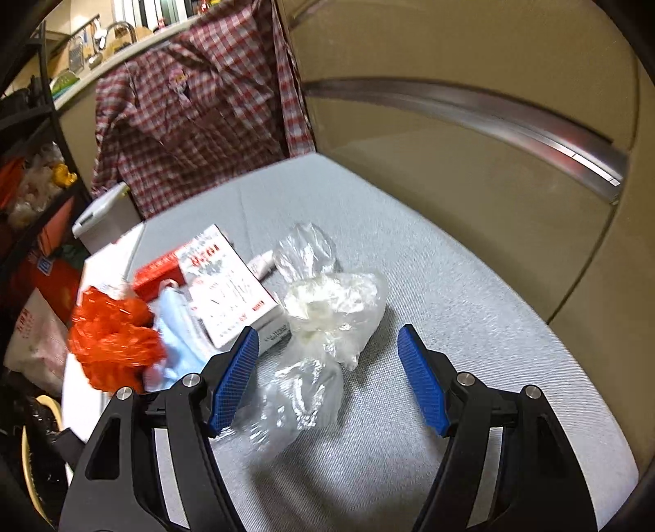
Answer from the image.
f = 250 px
Input: The grey table @ <450, 327> or the spot at <237, 367>: which one is farther away from the camera?
Output: The grey table @ <450, 327>.
Input: Work out how far the spot at <518, 294> is from the camera's viewpoint.
Output: 0.175 meters.
Input: Roughly how much farther back than the blue face mask @ <176, 340> is the white box @ <229, 287>?
Output: 0.027 meters.
Input: So how far away from us is the spot at <307, 442> in this picture?
Output: 0.120 meters.
Input: depth from camera for the spot at <426, 403>
Output: 0.076 meters.
Input: Find the distance between the spot at <386, 438> and the camera.
Output: 0.116 meters.
Input: If you measured from the camera, how much farther would the spot at <414, 128> be than the spot at <500, 386>?
Output: 0.106 meters.
Input: Based on this photo, what's the distance between the spot at <237, 367> and the white box @ <229, 287>?
Output: 0.086 meters.
